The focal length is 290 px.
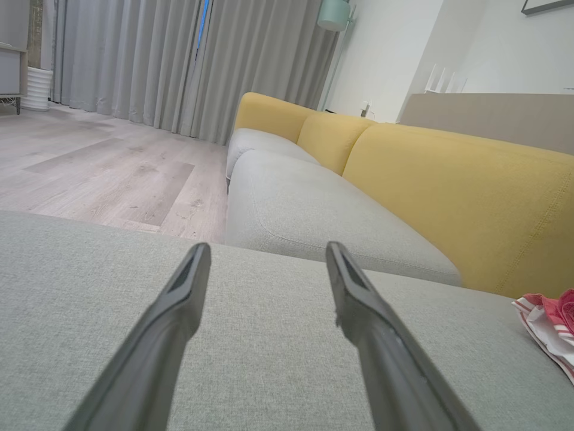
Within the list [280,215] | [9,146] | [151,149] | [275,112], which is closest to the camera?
[280,215]

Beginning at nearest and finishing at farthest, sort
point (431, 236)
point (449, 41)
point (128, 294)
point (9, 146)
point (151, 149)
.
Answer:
point (128, 294) < point (431, 236) < point (9, 146) < point (449, 41) < point (151, 149)

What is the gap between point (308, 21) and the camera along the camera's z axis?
333.2cm

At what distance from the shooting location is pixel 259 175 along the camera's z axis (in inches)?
40.33

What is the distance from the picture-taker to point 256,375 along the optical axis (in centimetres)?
21.5

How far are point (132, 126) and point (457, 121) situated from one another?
9.933 ft

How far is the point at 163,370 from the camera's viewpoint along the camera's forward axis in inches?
2.42

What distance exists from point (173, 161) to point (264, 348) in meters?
2.18

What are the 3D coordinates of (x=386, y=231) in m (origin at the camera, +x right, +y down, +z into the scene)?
(0.257, 0.042, 0.777)

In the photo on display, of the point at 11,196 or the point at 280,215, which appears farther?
the point at 11,196

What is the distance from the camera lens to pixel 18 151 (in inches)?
58.19

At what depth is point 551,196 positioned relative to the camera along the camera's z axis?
2.216 ft

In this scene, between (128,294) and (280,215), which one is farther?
(280,215)

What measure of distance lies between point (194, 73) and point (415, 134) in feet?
9.43

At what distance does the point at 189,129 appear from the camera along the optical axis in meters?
3.46

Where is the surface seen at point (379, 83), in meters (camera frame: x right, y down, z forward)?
(0.679, -0.968, 2.225)

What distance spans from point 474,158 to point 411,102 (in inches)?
42.33

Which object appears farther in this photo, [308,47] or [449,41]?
[308,47]

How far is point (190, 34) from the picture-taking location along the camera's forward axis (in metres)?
3.15

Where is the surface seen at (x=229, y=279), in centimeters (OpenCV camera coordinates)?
(-6.6, 7.3, 32.6)

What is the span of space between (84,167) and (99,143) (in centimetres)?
66.8

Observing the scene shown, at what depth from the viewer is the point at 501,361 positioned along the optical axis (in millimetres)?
330

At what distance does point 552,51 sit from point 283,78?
103.23 inches
